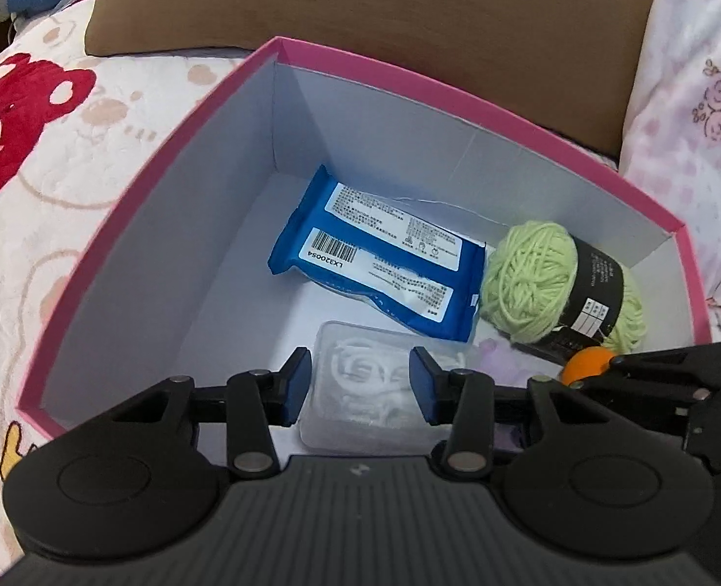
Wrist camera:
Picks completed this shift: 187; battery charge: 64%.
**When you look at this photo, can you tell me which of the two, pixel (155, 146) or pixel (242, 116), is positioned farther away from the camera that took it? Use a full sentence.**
Of pixel (155, 146) and pixel (242, 116), the one farther from the camera is pixel (155, 146).

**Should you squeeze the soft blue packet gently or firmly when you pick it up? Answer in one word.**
Gently

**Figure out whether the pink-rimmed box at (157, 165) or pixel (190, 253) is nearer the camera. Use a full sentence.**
The nearer to the camera, of pixel (190, 253) and the pink-rimmed box at (157, 165), is the pink-rimmed box at (157, 165).

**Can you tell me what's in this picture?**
A black gripper reaches into an open box with a pink rim that holds a blue packet, a ball of light green yarn, a translucent plastic container and a few other things.

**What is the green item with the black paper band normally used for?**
Knitting or crocheting

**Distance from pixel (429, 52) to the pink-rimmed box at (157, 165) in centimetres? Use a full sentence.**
distance from the pink-rimmed box at (157, 165) to pixel (429, 52) is roughly 25.9cm

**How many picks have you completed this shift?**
187 picks

